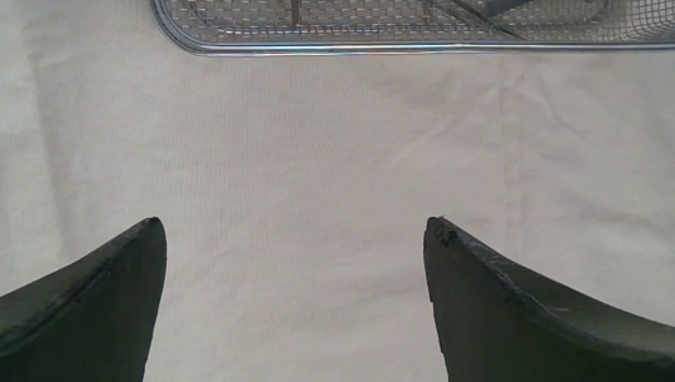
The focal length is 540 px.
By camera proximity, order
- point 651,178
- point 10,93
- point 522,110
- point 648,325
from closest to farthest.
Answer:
1. point 648,325
2. point 10,93
3. point 522,110
4. point 651,178

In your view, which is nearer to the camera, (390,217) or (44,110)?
(44,110)

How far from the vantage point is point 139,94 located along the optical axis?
28.6cm

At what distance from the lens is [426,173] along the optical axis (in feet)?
1.178

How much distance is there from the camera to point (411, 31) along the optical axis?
0.341 m

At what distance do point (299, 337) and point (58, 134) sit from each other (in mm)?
187

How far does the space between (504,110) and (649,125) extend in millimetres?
134

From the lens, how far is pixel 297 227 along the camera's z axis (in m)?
0.331

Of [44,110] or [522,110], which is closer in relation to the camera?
[44,110]

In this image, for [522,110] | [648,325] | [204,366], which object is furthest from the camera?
[522,110]

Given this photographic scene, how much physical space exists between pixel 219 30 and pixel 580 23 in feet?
0.846

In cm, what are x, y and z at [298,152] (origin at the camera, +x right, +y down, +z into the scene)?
(-2.4, -2.4, 32.5)

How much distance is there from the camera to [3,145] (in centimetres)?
26.4

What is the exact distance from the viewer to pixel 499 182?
38.0 centimetres

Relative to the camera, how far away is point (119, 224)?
0.956ft

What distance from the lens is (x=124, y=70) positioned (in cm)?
28.1

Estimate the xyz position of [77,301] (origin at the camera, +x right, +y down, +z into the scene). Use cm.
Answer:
(-4.4, 1.8, 8.8)

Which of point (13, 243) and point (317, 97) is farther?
point (317, 97)

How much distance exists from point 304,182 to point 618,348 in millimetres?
271

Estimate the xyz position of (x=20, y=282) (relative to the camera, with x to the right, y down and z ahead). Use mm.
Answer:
(-169, 49, 276)

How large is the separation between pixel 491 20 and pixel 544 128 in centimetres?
8.6

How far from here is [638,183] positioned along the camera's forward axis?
42.8 cm

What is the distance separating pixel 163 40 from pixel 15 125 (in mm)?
89
